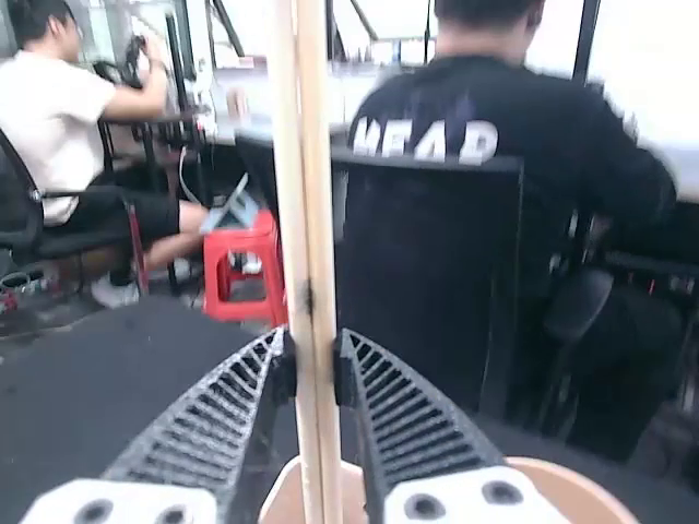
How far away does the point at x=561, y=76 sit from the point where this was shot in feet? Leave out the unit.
2.0
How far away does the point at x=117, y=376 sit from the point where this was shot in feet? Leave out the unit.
1.7
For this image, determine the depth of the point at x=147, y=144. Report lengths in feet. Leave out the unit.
5.7
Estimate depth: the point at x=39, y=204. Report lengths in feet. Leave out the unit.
4.9
